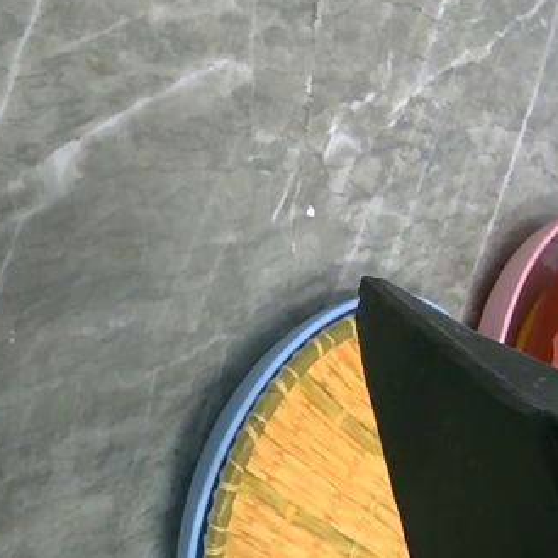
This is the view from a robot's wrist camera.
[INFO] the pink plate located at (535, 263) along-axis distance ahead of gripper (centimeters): 13
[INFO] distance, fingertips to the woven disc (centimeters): 20
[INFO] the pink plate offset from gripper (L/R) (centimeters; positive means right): 19
